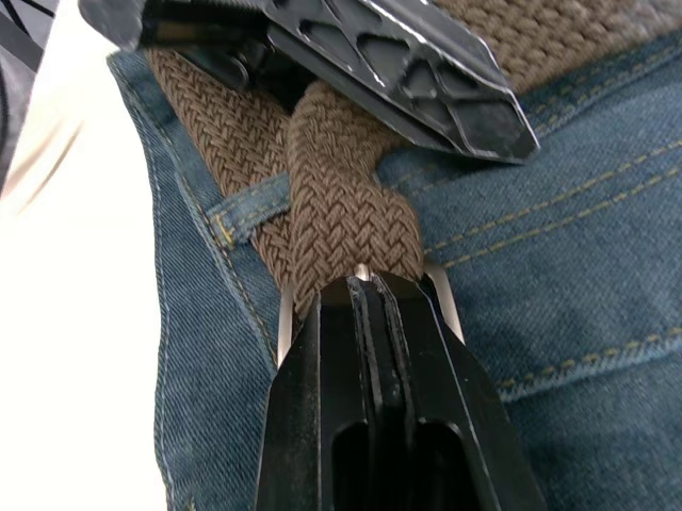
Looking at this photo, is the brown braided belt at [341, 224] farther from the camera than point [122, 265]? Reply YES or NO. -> NO
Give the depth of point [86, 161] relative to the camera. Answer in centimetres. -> 21.7 cm or so.
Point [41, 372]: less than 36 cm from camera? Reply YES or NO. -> YES
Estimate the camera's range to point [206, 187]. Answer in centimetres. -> Point [206, 187] sits about 14.1 cm away.
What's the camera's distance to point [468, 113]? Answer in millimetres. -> I'd say 99 mm.
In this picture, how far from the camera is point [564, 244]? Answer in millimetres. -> About 93 mm.
